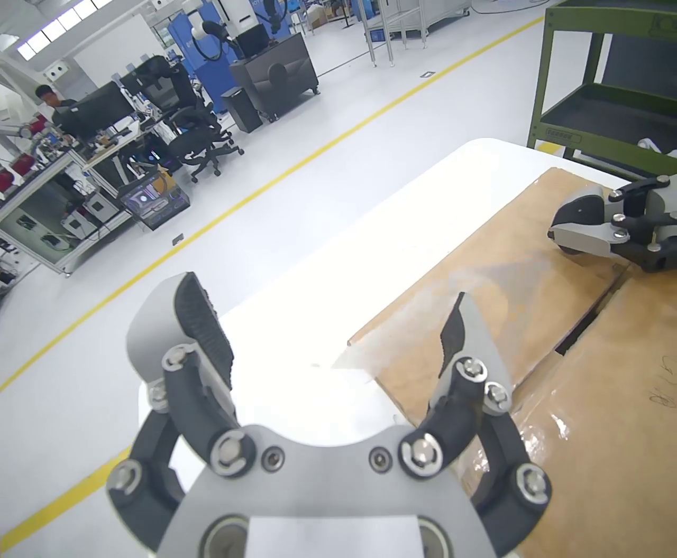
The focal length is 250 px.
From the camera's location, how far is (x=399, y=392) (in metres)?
0.20

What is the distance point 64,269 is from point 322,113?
3476 mm

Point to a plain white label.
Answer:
(334, 537)

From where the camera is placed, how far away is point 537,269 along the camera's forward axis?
21.9 cm

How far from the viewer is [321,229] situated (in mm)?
1608

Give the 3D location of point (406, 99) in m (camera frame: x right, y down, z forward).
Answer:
(0.720, -1.712, 2.310)

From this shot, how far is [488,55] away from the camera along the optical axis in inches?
92.22

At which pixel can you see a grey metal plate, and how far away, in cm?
[317, 475], 6.0 cm

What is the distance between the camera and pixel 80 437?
1.30 meters

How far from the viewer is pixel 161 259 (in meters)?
2.09

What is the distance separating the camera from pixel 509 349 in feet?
0.63

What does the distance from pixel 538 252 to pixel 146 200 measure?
3018 millimetres

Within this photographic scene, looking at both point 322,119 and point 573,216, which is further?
point 322,119

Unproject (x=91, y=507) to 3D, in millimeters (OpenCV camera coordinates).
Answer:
(-1118, 1053, 1032)

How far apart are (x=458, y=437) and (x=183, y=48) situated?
5.91 metres

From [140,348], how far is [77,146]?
11.294 ft

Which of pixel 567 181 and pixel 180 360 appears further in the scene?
pixel 567 181

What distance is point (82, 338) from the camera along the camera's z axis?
1847 millimetres

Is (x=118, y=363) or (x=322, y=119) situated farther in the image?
(x=322, y=119)
